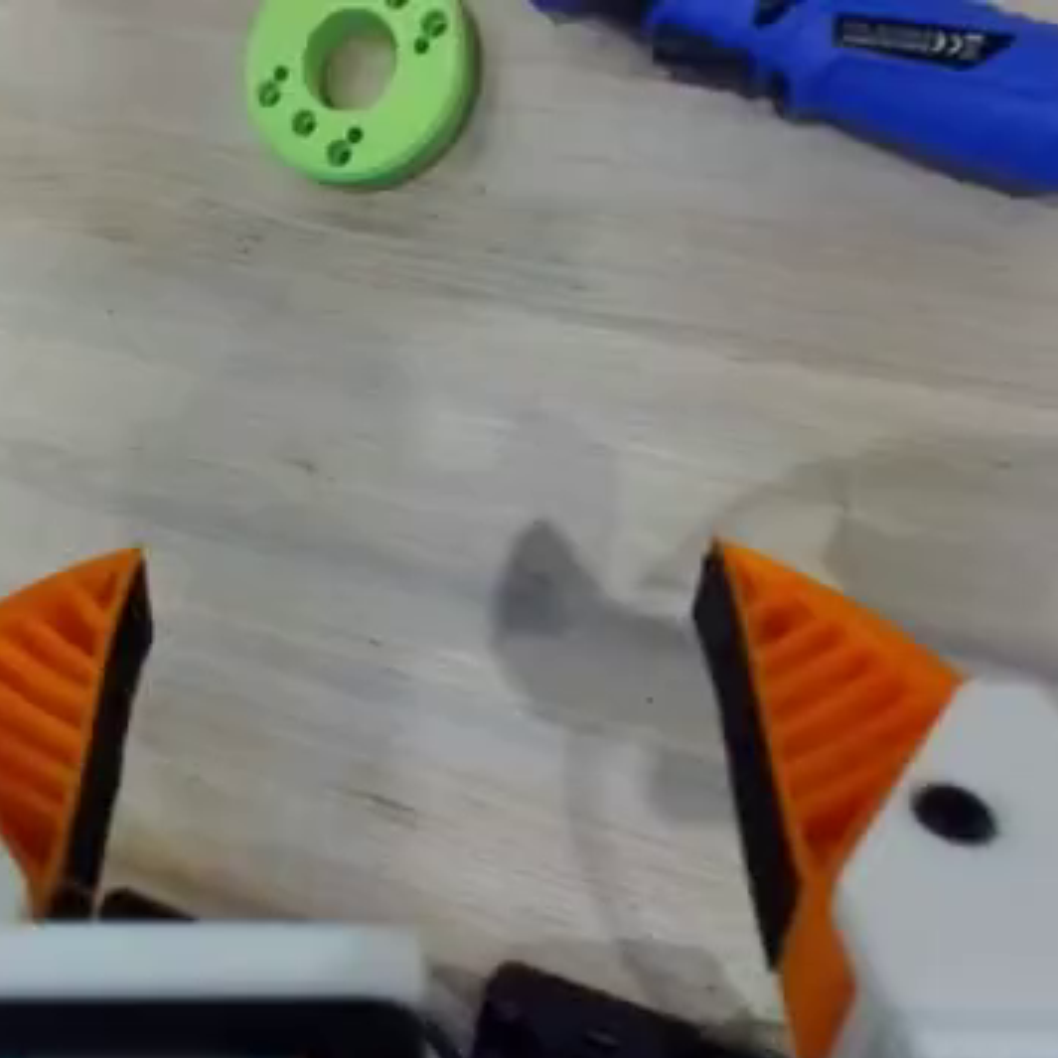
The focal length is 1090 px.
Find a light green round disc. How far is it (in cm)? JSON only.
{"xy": [353, 147], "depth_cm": 41.9}
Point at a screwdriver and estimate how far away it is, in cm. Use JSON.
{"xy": [964, 84], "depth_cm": 33.0}
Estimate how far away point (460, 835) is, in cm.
43.0
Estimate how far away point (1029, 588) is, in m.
0.37
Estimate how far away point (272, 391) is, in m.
0.45
